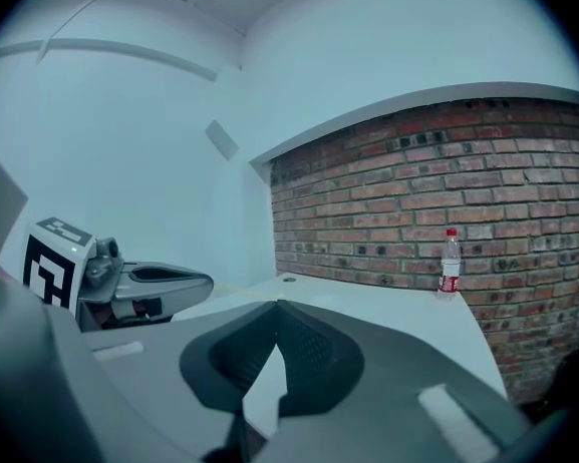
Ranking point (x=223, y=135) and point (x=162, y=222) by depth, the farther comes out as point (x=223, y=135).
The actual distance between point (x=372, y=288) and point (x=139, y=256) is close to 40.6 in.
Point (x=200, y=218) lies at roughly 28.7 in from the camera.
Point (x=223, y=135) and point (x=200, y=218) sit about 20.0 in from each other.
Point (x=238, y=145) appears at a camera distance of 30.9 in.
Point (x=162, y=222) and point (x=328, y=155) sit about 34.2 in from each other.
From the viewpoint of this photo, point (x=372, y=288) is 22.1 in away.
